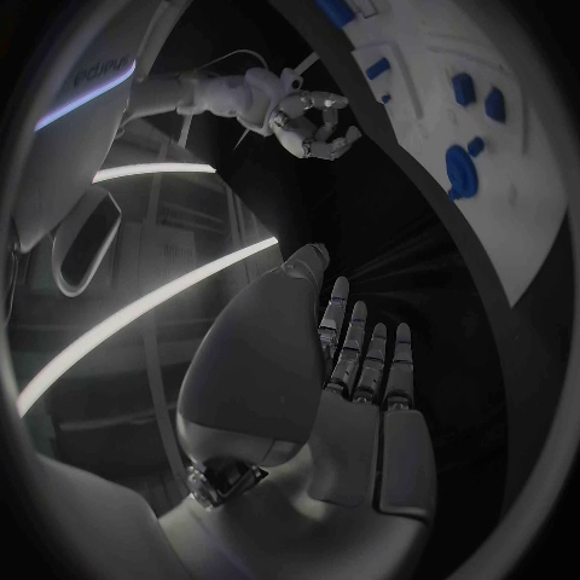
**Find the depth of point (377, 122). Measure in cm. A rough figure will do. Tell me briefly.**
Point (377, 122) has a depth from the camera of 34 centimetres.

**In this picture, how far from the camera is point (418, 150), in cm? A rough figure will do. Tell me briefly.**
The camera sees point (418, 150) at a depth of 22 centimetres.

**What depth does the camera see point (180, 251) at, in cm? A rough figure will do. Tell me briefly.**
The range from the camera to point (180, 251) is 187 centimetres.

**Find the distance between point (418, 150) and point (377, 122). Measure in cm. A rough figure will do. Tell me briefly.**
Measured in 3D, the distance from point (418, 150) to point (377, 122) is 22 centimetres.

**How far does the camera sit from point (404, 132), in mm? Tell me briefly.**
Along the camera's viewing axis, point (404, 132) is 232 millimetres out.

